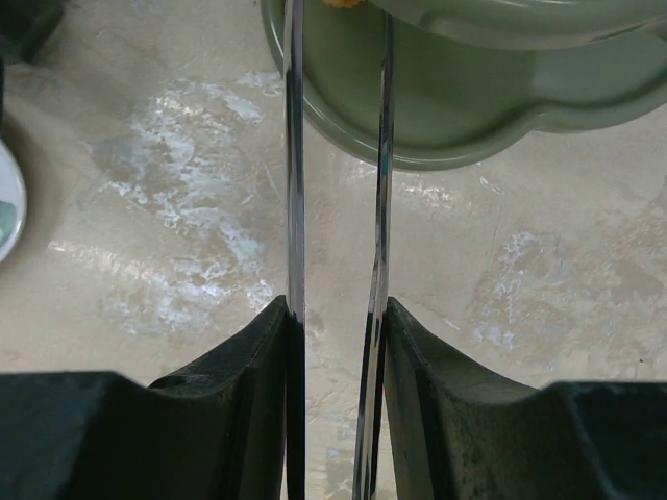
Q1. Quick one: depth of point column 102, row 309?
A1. I'd estimate 0.227 meters.

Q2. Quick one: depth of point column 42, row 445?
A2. I'd estimate 0.030 meters.

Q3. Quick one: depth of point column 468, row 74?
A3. I'd estimate 0.212 meters.

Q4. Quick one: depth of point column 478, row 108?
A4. I'd estimate 0.216 meters.

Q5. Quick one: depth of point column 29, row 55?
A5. I'd estimate 0.193 meters.

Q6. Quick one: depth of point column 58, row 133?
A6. I'd estimate 0.205 meters.

